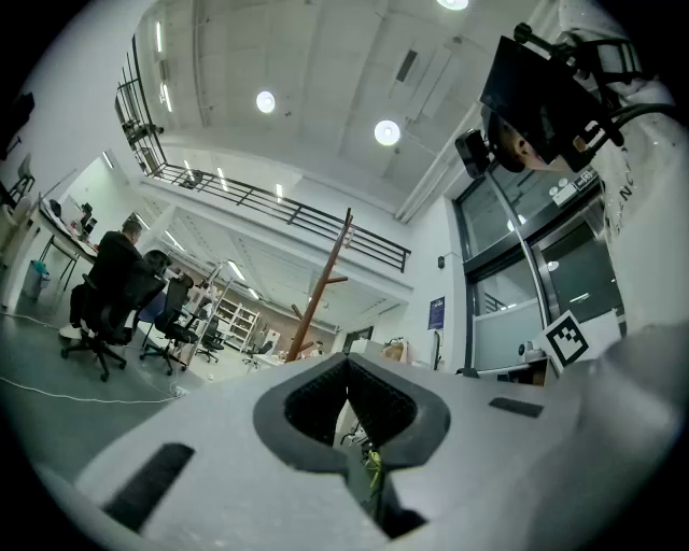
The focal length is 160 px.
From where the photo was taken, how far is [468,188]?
273.9 cm

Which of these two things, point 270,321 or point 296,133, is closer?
point 296,133

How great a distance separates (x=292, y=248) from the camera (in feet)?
9.096

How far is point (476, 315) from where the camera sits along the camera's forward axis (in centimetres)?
181.6

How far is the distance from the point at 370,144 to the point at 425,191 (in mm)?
1770

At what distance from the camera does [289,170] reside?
4074 millimetres

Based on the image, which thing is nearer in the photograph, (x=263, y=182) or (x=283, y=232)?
(x=283, y=232)

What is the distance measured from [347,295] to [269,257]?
2.119 metres

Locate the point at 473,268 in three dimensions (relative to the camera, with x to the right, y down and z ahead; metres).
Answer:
(1.857, -0.083, 2.026)

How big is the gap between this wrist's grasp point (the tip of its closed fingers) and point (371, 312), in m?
4.351

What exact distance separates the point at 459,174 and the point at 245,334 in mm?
8641

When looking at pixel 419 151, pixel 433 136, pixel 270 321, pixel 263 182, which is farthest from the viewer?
pixel 270 321

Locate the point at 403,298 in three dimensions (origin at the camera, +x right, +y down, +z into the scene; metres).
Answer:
(1.080, 0.465, 2.964)

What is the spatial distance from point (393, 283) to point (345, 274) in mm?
957

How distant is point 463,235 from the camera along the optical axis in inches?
101.21

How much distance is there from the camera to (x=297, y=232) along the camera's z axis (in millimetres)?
2840

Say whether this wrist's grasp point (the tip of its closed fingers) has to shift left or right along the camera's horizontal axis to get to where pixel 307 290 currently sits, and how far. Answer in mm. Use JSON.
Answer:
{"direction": "left", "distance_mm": 1076}

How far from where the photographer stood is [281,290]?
203.70 inches

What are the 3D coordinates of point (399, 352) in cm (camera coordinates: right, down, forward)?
(67.8, 99.0, 187.9)

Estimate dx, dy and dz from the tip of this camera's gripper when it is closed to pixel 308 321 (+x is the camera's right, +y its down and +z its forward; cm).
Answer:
(-14.3, 11.6, 45.2)

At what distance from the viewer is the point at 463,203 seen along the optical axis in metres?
3.027

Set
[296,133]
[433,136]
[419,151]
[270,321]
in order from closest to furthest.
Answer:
[433,136] → [419,151] → [296,133] → [270,321]

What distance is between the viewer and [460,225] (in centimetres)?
268.9

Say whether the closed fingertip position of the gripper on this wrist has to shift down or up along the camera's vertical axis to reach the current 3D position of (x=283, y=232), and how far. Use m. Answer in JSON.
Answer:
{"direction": "up", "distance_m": 0.793}

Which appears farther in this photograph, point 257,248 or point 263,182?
point 263,182

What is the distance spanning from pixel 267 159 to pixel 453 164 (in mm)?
4800

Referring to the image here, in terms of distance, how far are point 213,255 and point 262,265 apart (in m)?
2.189
